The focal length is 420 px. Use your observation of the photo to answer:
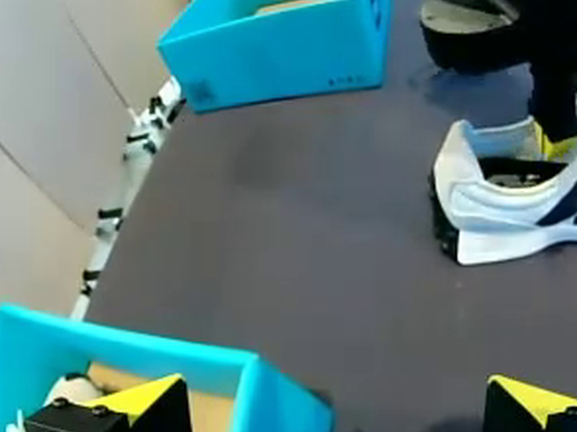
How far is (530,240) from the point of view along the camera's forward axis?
1.032 ft

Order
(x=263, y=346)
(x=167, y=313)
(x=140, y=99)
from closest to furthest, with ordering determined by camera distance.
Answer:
(x=263, y=346)
(x=167, y=313)
(x=140, y=99)

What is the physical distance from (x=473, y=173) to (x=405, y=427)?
0.668ft

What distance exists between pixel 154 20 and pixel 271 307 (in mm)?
2282

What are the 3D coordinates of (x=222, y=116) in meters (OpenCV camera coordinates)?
(-0.102, -0.151, 0.619)

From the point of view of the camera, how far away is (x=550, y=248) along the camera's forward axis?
1.050ft

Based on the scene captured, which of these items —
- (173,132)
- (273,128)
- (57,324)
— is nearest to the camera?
(57,324)

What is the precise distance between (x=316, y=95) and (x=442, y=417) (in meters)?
0.447

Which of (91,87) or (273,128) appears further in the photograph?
(91,87)

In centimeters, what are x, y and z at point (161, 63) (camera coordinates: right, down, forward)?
(-76.8, -89.5, 227.6)

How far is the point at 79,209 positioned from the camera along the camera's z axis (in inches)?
62.78

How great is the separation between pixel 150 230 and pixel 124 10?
1.937m

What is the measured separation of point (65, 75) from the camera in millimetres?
1587

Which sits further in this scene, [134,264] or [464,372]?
[134,264]

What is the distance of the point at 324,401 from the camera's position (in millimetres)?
317

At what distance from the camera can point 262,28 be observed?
19.46 inches

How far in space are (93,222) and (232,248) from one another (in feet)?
4.765

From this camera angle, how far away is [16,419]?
0.318 meters

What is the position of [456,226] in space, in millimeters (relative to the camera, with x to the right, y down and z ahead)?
(139, 9, 327)

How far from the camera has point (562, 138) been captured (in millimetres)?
249

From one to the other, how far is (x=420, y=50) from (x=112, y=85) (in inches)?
71.98

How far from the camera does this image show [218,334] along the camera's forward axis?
392 mm
